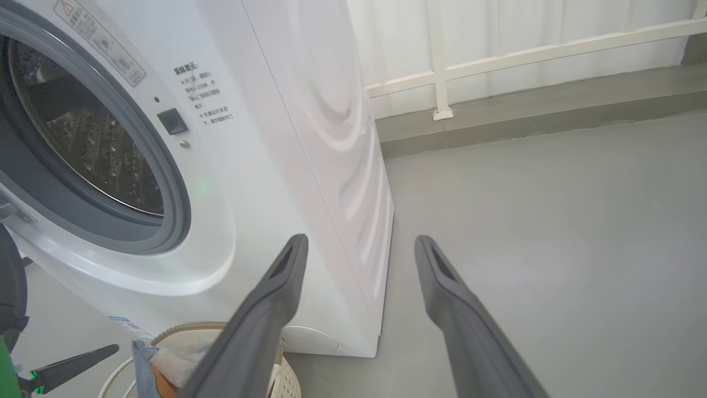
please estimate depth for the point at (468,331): about 0.069 meters
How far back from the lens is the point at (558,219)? about 0.626 meters
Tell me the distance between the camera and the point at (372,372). about 0.485 meters
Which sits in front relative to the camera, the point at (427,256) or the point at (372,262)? the point at (427,256)
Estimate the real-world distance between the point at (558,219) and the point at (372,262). about 0.467 meters
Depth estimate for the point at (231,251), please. about 0.345 meters
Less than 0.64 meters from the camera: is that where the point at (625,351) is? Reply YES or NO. YES
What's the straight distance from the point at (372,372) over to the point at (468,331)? about 0.481 meters
